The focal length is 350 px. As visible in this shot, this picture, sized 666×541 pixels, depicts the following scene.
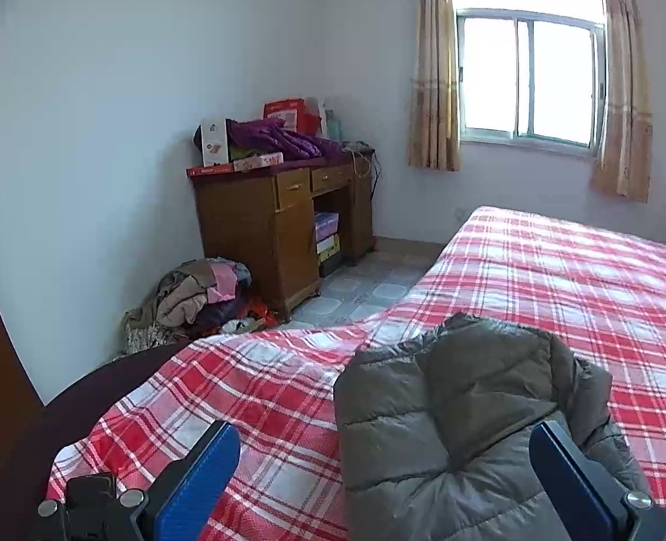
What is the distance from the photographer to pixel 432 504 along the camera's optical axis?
0.186 metres

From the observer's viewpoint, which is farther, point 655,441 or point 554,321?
point 554,321

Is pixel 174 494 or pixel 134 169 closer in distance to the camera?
pixel 174 494

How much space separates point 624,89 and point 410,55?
144.7 centimetres

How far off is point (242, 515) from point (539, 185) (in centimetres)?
240.4

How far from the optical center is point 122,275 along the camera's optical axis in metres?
1.521

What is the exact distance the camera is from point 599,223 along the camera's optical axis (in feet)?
6.041

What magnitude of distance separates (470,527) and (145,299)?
1829 mm

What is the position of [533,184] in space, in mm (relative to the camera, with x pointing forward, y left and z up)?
(2024, -1298, 622)

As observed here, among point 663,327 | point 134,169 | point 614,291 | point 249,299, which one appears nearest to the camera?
point 663,327

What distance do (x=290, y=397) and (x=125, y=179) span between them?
60.71 inches

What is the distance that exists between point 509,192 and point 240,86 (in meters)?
1.879

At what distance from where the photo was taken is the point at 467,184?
2252mm

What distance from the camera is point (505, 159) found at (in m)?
2.072

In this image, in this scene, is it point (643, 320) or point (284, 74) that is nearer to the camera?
point (643, 320)

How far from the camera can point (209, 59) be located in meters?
1.694

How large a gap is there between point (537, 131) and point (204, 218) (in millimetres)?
2172

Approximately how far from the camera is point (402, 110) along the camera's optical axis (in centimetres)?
228.3

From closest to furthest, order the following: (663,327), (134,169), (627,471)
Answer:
1. (627,471)
2. (663,327)
3. (134,169)

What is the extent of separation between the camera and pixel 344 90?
2.424 meters

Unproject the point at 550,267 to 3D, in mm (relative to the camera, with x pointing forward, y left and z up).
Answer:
(806, -571, 24)

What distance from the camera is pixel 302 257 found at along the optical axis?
74.21 inches

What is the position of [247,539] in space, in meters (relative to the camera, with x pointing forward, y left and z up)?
(0.245, 0.089, -0.238)
